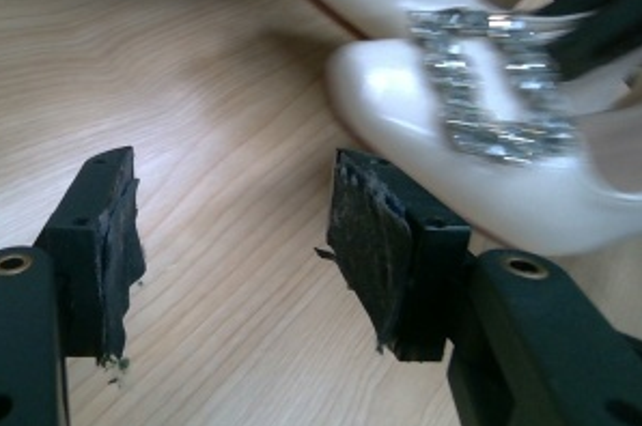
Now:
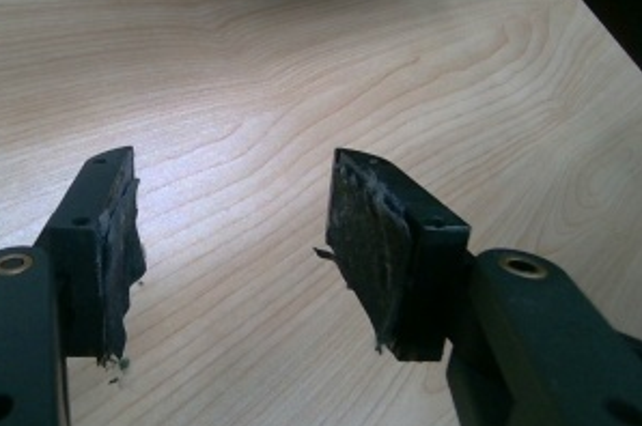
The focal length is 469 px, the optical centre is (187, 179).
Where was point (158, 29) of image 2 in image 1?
[26, 67]
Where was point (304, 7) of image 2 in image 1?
[212, 14]
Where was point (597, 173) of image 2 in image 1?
hidden
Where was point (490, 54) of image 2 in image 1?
hidden
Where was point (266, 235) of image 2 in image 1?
[167, 309]
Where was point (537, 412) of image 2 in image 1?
on the gripper
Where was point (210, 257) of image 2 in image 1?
hidden
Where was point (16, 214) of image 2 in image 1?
out of view
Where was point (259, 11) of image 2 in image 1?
[156, 27]
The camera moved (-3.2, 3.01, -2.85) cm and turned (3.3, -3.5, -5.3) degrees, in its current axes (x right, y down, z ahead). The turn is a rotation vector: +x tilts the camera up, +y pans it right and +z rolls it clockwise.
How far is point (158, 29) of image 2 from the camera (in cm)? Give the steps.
Same point in image 1: (26, 67)
Lens distortion: small
Without the rotation = (26, 67) rotated by (-3.3, 3.5, 5.3) degrees = (69, 84)
Parallax in x = 69 - 158 = -89 px
Pixels from centre = 69 - 187 = -118 px
Depth = (focal length * move right - pixels from centre * move ahead) / parallax = (469 * (-3.2) - (-118) * (-2.85)) / (-89) = (-1500.8 - 336.3) / (-89) = -1837.1 / (-89) = 20.6 cm
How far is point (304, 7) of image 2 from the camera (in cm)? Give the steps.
Same point in image 1: (212, 14)
Lens distortion: small
Without the rotation = (212, 14) rotated by (-3.3, 3.5, 5.3) degrees = (254, 47)
Parallax in x = 254 - 304 = -50 px
Pixels from centre = 254 - 187 = 67 px
Depth = (focal length * move right - pixels from centre * move ahead) / parallax = (469 * (-3.2) - 67 * (-2.85)) / (-50) = (-1500.8 - (-190.95)) / (-50) = -1309.85 / (-50) = 26.2 cm
